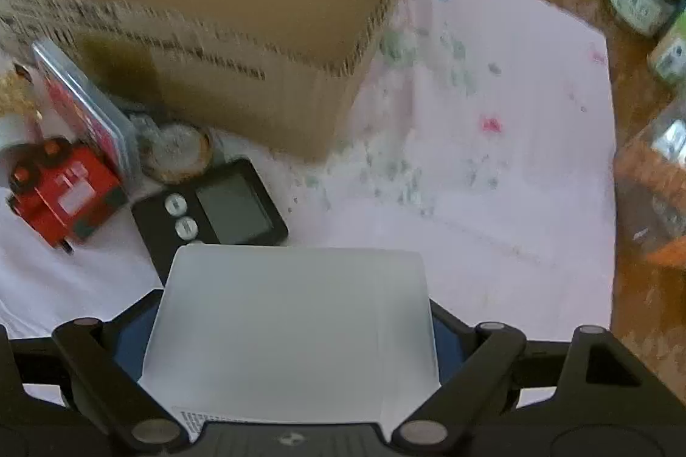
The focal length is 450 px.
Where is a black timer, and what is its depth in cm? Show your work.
Location: (227, 205)
Edge pixels: (147, 248), (268, 195)
Apparent size = sqrt((268 - 147)^2 + (248 - 195)^2) = 132 px
Real size: about 6.8 cm
Distance = focal length * real size / apparent size = 450 * 6.8 / 132 = 23.2 cm
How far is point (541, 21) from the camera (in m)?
0.340
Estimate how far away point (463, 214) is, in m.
0.250
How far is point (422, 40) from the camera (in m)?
0.307
